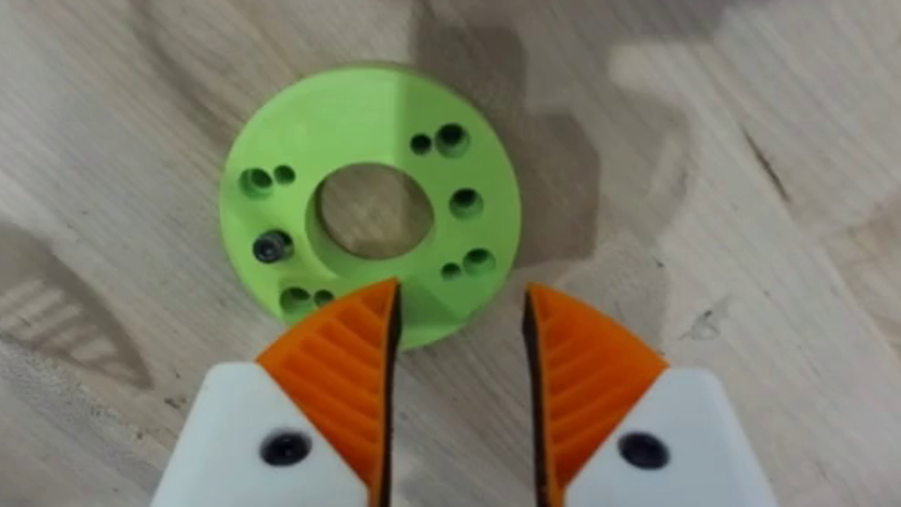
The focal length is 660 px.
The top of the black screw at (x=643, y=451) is 0.126 metres above the table.
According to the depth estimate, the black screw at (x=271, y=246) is 0.191 metres from the camera.
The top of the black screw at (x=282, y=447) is 0.123 metres above the table.
